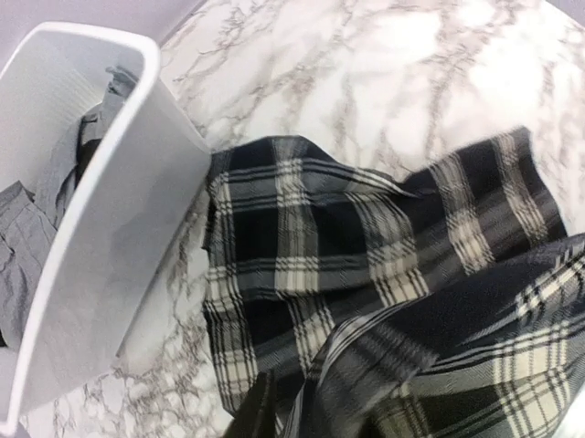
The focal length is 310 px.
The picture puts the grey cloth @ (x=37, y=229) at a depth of 269 millimetres.
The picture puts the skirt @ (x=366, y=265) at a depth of 250 millimetres.
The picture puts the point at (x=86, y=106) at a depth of 329 millimetres.
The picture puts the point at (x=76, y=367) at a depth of 211 millimetres.
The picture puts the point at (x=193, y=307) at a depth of 300 millimetres.
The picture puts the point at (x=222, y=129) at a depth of 330 millimetres.
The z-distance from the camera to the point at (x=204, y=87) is 346 millimetres.
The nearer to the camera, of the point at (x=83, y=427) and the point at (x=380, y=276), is the point at (x=380, y=276).
